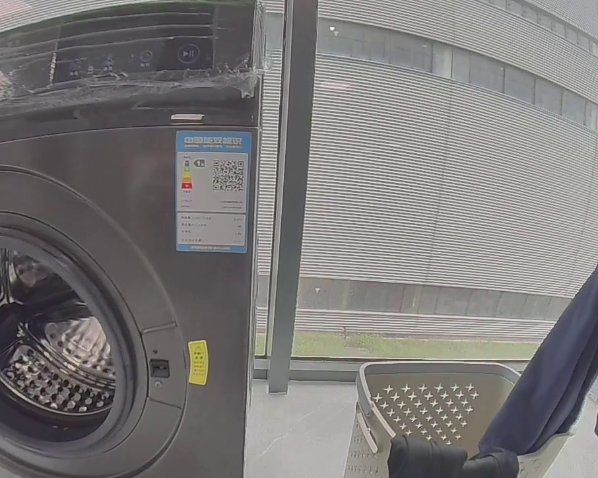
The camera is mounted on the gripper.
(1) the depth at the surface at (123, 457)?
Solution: Roughly 0.353 m.
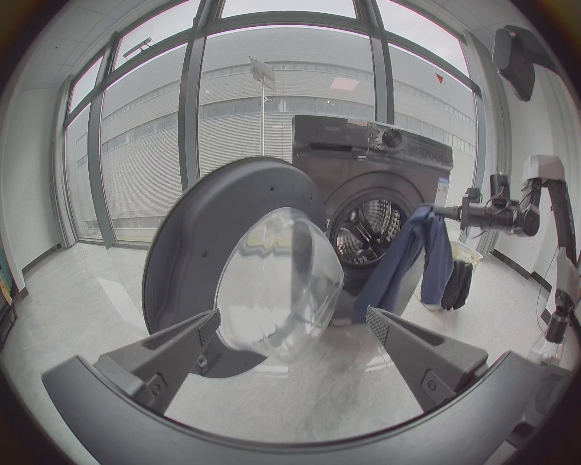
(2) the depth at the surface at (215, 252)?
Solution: Roughly 0.169 m.
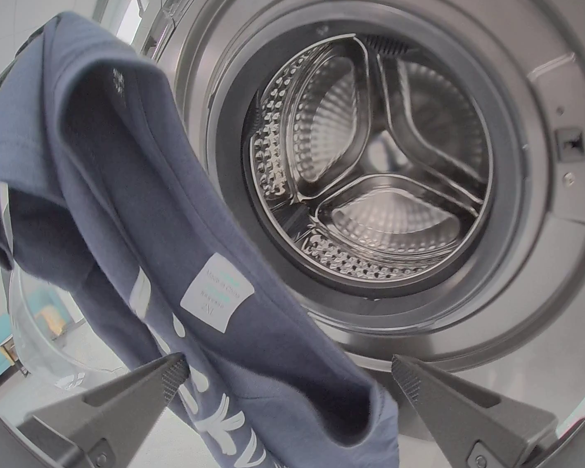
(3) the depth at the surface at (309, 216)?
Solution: Roughly 0.558 m.
